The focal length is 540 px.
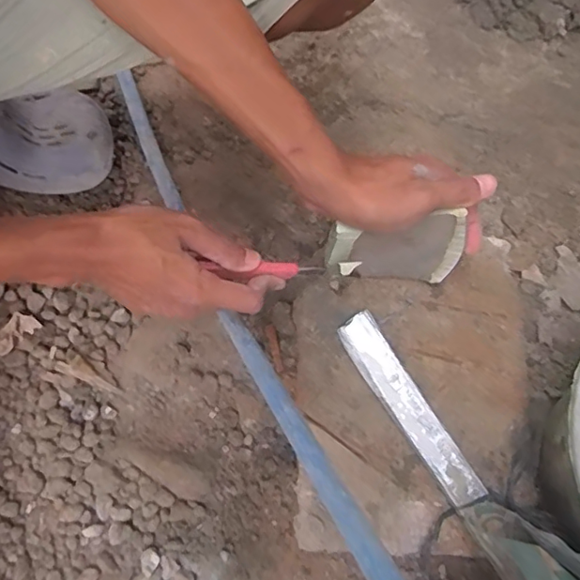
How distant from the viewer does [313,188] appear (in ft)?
1.253

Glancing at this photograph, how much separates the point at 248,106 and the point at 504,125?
0.394 metres

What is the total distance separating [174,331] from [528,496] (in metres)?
0.360

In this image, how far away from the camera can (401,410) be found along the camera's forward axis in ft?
1.457

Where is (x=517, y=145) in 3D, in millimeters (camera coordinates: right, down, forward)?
(260, -164, 615)

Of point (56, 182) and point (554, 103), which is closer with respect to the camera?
point (56, 182)

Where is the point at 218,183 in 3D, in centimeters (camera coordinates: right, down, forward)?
(-7.8, -11.6, 58.8)

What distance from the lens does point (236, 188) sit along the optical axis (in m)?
0.584

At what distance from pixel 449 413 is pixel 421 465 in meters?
0.050

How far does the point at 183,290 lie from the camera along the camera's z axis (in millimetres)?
399

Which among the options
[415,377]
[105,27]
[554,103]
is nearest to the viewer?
[105,27]

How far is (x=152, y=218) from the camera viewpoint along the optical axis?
395 millimetres

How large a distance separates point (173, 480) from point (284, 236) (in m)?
0.266

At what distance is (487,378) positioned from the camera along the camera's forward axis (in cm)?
47.1

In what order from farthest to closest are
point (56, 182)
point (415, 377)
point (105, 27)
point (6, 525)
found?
point (56, 182) > point (6, 525) > point (415, 377) > point (105, 27)

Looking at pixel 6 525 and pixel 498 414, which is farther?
pixel 6 525

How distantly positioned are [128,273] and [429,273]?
0.251 m

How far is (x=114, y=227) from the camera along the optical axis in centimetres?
38.1

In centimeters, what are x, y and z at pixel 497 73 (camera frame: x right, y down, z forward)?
(25.3, -26.3, 65.5)

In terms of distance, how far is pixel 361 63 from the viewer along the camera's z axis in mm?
636

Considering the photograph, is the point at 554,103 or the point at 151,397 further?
the point at 554,103

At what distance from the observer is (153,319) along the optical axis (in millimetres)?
558

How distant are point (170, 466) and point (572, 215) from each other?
19.41 inches
